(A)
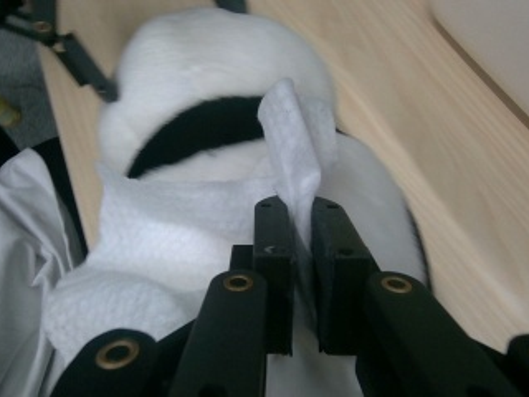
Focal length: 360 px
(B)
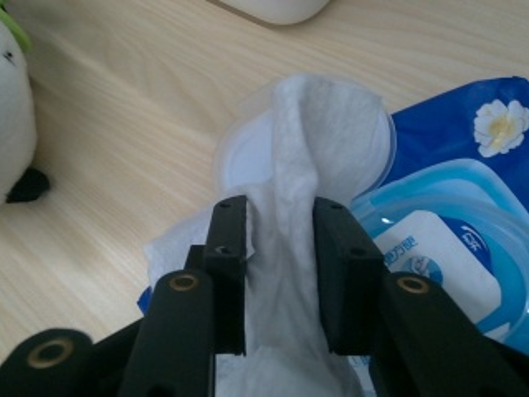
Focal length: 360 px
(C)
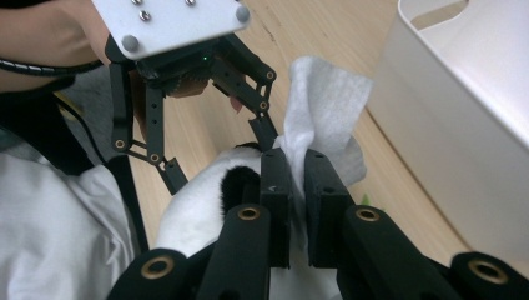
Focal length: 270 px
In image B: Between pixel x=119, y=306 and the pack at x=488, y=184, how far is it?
roughly 193 mm
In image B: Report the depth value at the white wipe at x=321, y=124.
roughly 138 mm
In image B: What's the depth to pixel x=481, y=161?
roughly 154 mm
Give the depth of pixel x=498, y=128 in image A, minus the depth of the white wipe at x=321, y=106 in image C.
128 mm
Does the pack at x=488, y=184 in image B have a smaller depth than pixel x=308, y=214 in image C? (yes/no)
no
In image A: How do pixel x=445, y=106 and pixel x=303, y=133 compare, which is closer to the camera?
pixel x=303, y=133
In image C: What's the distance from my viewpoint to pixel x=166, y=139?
roughly 369 mm
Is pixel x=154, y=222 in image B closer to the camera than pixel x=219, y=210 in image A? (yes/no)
no
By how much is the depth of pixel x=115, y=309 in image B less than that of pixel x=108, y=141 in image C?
943 mm
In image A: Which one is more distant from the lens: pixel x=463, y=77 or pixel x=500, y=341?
pixel x=463, y=77
